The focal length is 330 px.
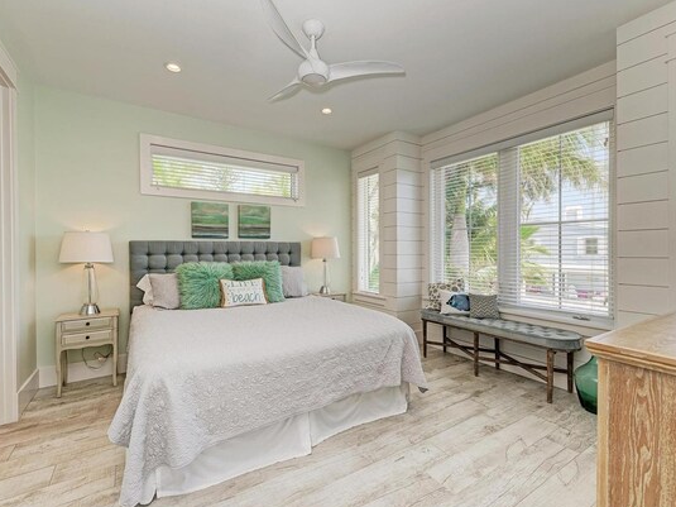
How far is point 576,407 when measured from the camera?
2.75 meters

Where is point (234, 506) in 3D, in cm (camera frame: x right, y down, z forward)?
(-52, 126, 165)

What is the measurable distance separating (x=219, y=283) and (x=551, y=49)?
11.4ft

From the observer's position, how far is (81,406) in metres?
2.62

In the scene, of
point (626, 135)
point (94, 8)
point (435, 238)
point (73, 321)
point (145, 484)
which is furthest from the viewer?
point (435, 238)

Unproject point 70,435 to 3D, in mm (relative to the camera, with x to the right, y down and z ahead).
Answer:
(-1840, 1246, 2208)

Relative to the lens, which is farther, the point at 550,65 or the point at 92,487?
the point at 550,65

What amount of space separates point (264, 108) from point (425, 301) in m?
3.09

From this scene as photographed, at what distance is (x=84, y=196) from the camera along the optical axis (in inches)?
125

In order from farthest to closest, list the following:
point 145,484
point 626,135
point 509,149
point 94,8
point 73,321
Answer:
point 509,149
point 73,321
point 626,135
point 94,8
point 145,484

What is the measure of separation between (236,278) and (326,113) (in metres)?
2.08

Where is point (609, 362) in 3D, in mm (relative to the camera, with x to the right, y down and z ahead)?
(704, 282, 900)

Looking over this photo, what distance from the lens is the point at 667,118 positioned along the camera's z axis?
2.21 meters

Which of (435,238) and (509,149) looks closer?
(509,149)

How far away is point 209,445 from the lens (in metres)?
1.71

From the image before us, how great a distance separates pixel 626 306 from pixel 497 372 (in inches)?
56.0

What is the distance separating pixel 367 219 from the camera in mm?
4992

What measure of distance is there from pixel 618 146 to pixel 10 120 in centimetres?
446

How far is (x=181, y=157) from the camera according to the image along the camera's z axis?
146 inches

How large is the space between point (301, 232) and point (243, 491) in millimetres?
3212

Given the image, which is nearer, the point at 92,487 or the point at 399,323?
the point at 92,487

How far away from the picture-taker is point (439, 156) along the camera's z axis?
14.0 feet

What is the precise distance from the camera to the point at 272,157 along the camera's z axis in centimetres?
429
